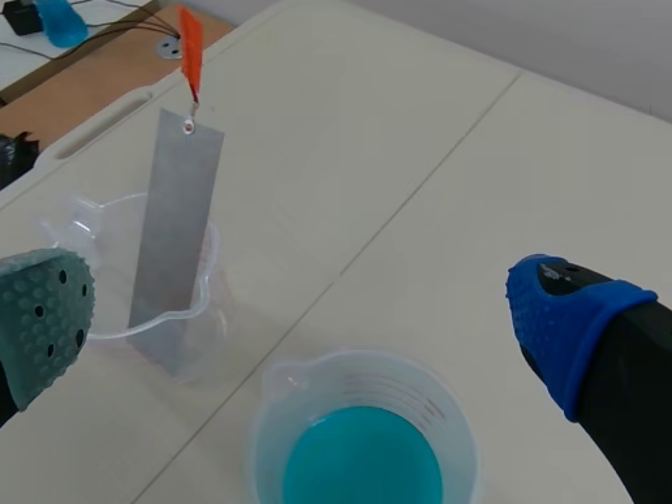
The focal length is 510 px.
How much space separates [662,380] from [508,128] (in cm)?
38.2

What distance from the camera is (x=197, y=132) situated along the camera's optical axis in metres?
0.262

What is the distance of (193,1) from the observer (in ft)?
3.102

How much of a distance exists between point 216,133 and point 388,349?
16.3cm

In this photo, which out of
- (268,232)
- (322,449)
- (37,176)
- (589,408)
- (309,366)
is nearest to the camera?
(589,408)

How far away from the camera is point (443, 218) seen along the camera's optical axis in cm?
37.4

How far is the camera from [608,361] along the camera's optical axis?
0.084 metres

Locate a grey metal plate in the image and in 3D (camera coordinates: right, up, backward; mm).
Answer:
[175,229], at (-88, 12, -282)

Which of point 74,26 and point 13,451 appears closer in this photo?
point 13,451

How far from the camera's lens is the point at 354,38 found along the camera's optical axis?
50.5 centimetres

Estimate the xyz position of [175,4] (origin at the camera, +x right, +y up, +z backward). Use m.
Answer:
(-0.304, 0.468, -0.969)

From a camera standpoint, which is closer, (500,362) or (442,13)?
(500,362)

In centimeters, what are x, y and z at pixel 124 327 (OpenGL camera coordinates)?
(-14.0, -5.0, -33.9)

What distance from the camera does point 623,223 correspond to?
36.1 cm

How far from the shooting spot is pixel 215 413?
0.991ft

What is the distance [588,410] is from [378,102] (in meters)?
0.393

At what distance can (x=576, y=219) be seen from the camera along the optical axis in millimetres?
365

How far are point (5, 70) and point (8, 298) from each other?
0.976 m
